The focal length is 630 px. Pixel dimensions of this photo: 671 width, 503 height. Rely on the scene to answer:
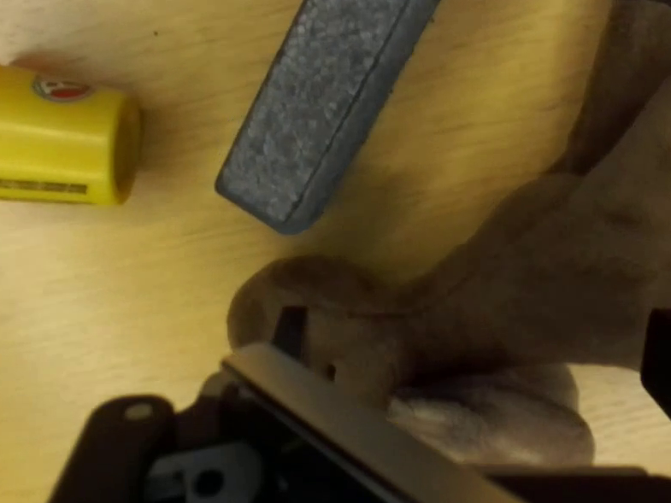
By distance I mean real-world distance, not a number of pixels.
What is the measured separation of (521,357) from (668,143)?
71 mm

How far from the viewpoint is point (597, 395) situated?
0.24 metres

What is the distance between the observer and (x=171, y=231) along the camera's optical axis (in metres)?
0.24

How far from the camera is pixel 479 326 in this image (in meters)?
0.18

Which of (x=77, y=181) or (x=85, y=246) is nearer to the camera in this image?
(x=77, y=181)

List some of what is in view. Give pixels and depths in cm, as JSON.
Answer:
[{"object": "yellow tub", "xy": [34, 138], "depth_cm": 18.7}]

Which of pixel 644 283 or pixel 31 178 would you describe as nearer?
pixel 644 283

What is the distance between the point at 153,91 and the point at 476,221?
0.12 m

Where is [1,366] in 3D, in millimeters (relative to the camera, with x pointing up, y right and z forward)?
(-48, -137, 265)

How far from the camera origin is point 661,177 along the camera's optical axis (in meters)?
0.17

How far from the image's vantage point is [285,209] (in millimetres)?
173

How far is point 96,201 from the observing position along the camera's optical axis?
0.20 m

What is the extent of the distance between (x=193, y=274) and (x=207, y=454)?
0.14m

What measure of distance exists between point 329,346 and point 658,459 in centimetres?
15.4

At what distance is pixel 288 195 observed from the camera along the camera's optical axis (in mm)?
172

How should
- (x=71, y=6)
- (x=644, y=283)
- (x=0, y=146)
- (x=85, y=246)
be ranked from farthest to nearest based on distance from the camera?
(x=85, y=246) → (x=71, y=6) → (x=0, y=146) → (x=644, y=283)

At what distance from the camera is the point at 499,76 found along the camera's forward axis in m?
0.21

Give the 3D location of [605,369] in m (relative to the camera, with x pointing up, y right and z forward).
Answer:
(-0.045, 0.104, 0.238)
